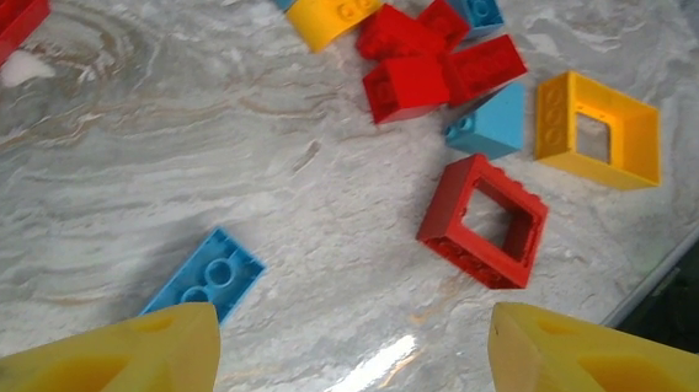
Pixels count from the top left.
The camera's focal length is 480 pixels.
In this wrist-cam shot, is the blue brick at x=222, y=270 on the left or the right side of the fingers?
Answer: From what I can see, left.
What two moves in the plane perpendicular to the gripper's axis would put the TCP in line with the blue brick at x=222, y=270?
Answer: Shift 6.1 centimetres to the left and 7.8 centimetres down.
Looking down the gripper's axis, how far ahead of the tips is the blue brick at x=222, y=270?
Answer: Around 11.0 centimetres to go.
